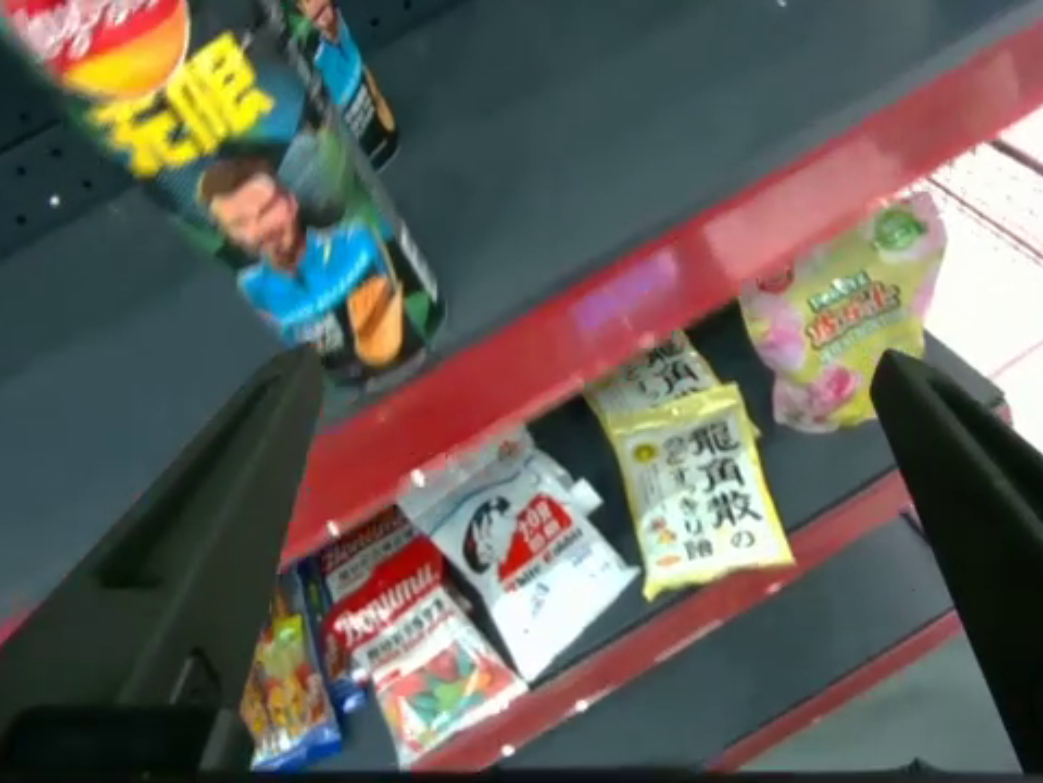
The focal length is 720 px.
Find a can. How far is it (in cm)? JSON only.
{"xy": [181, 75], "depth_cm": 18.7}
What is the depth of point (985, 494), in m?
0.097
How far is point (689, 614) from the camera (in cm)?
63.3
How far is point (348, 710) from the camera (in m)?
0.652
